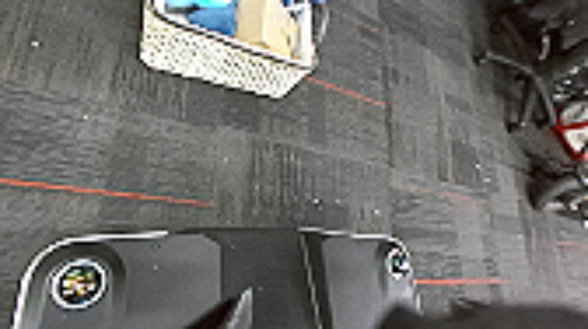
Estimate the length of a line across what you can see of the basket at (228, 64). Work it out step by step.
Physical span ≈ 36.9 cm
Opposite edges: (145, 32), (289, 88)
Apparent span = √((289 − 145)² + (88 − 32)²) = 155 px
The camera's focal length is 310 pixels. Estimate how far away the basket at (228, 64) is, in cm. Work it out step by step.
Distance = focal length × physical span ÷ apparent span = 310 × 36.9 ÷ 155 = 73.8 cm
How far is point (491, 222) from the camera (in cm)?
137.4
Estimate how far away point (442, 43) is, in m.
1.51
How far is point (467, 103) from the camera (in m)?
1.50
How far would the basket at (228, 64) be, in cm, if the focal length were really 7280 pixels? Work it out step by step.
Distance = focal length × physical span ÷ apparent span = 7280 × 36.9 ÷ 155 = 1733.1 cm
